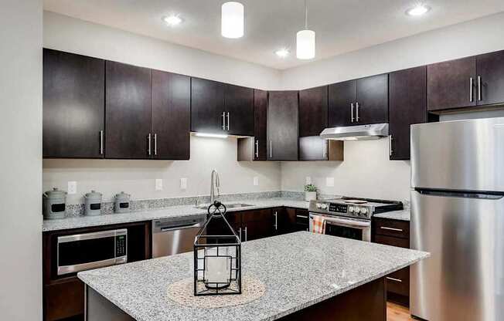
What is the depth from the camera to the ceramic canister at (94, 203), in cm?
337.9
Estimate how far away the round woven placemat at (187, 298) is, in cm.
137.7
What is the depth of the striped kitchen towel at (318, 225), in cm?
390.3
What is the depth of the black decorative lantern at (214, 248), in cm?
141.5
